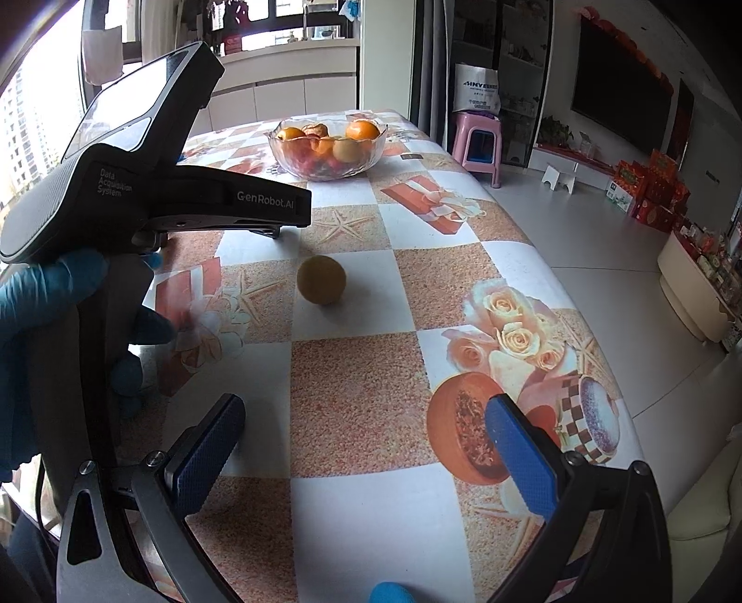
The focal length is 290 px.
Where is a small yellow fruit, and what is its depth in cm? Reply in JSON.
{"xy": [320, 277], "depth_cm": 14.4}
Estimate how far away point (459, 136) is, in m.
1.356
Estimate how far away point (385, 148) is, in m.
0.330
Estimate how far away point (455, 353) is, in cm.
13.3
